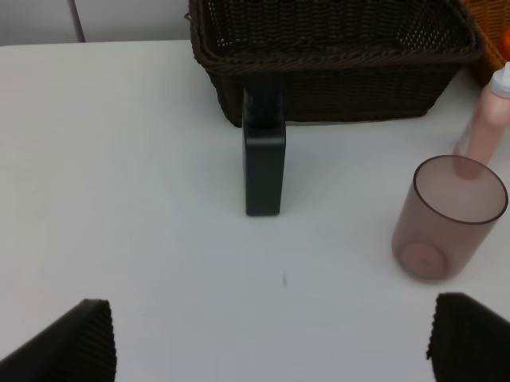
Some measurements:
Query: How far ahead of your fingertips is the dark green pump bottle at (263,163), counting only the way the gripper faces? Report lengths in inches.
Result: 10.9
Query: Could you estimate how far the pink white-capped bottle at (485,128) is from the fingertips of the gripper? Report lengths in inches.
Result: 15.6
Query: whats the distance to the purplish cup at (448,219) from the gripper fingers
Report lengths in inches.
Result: 10.4
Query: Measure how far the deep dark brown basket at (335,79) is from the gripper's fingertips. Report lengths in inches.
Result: 15.6
